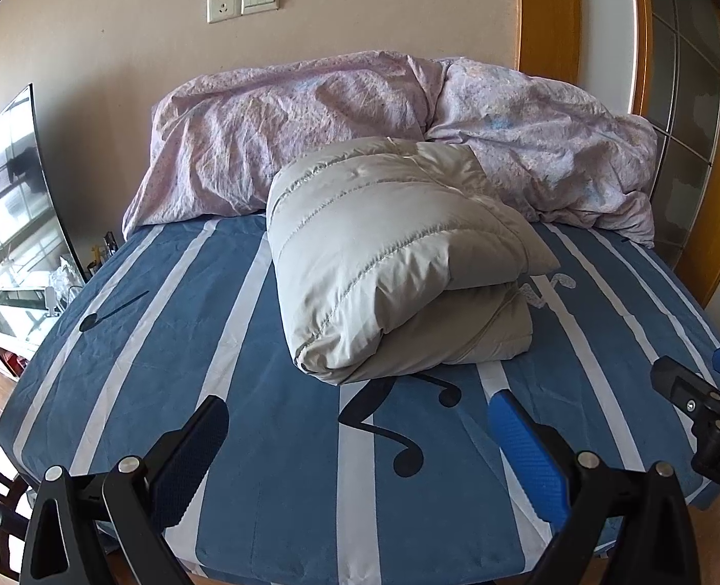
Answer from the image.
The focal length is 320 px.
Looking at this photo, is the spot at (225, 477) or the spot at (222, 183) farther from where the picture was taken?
the spot at (222, 183)
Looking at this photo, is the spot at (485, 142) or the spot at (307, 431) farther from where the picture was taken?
the spot at (485, 142)
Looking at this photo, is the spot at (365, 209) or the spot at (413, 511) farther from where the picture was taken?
the spot at (365, 209)
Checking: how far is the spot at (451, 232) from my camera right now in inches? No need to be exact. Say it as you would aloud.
eight inches
